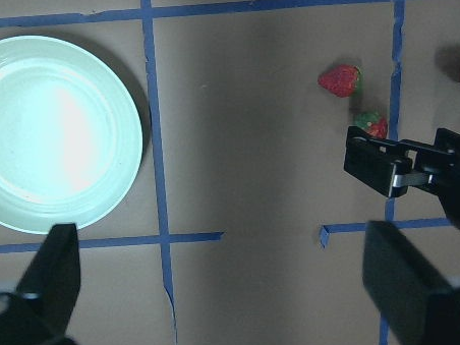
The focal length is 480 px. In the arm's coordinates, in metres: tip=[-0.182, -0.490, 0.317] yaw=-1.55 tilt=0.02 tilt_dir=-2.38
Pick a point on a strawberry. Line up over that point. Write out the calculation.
Strawberry: pixel (342, 80)
Spot straight below the gripper: (201, 89)
Offset right in the picture ≈ 0.129 m
Offset up in the picture ≈ 0.010 m
Picture right, in the arm's axes = (cos(yaw), sin(yaw)) = (cos(-1.55), sin(-1.55)) = (0.021, -1.000)
Picture up, in the arm's axes = (-sin(yaw), cos(yaw)) = (1.000, 0.021)
Move = offset right · picture right + offset up · picture up = 0.129 · (0.021, -1.000) + 0.010 · (1.000, 0.021) = (0.013, -0.129) m
Goal = tip + move = (-0.182, -0.490) + (0.013, -0.129) = (-0.169, -0.619) m
Length of the move = √(0.013² + (-0.129)²) = 0.130 m
Lined up before moving (within 0.02 m)? 0.130 ≥ 0.02, so no
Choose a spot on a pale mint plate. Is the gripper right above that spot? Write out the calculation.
Pale mint plate: pixel (39, 129)
Spot straight below the gripper: (201, 89)
Offset right in the picture ≈ -0.161 m
Offset up in the picture ≈ -0.037 m
Picture right, in the arm's axes = (cos(yaw), sin(yaw)) = (cos(-1.55), sin(-1.55)) = (0.021, -1.000)
Picture up, in the arm's axes = (-sin(yaw), cos(yaw)) = (1.000, 0.021)
Move = offset right · picture right + offset up · picture up = -0.161 · (0.021, -1.000) + (-0.037) · (1.000, 0.021) = (-0.040, 0.160) m
Goal = tip + move = (-0.182, -0.490) + (-0.040, 0.160) = (-0.222, -0.330) m
Length of the move = √((-0.040)² + 0.160²) = 0.165 m
Lined up (within 0.02 m)? 0.165 ≥ 0.02, so no
